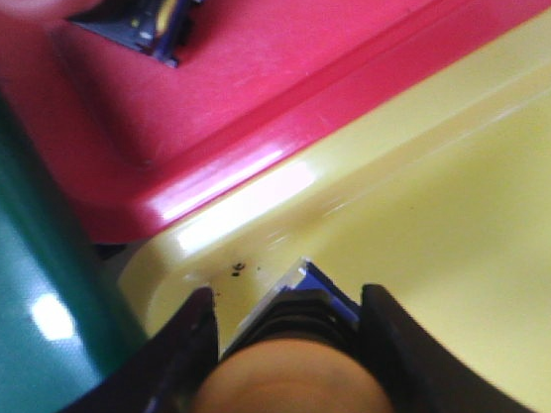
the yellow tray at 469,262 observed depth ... 7.2 in
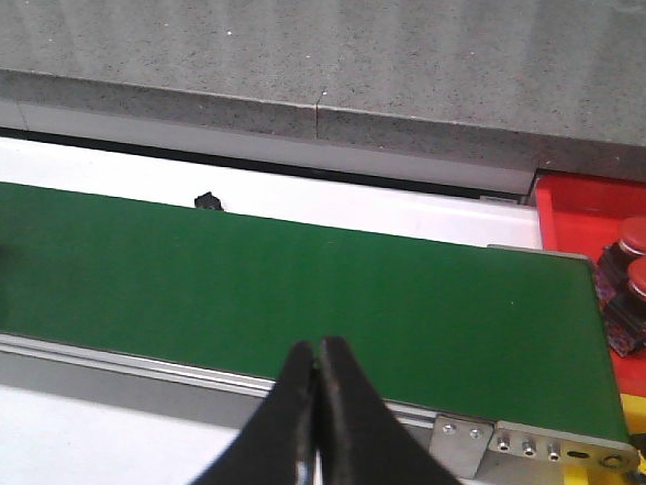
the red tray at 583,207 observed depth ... 21.2 in
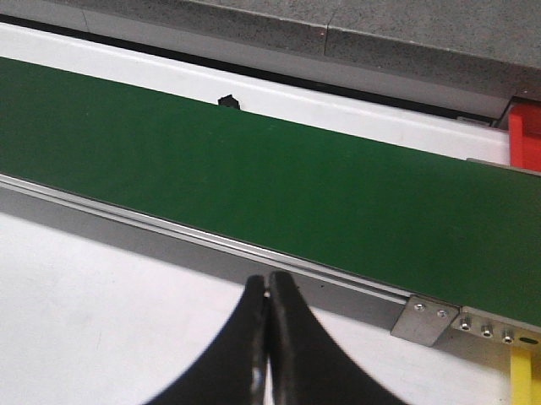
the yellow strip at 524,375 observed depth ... 11.7 in
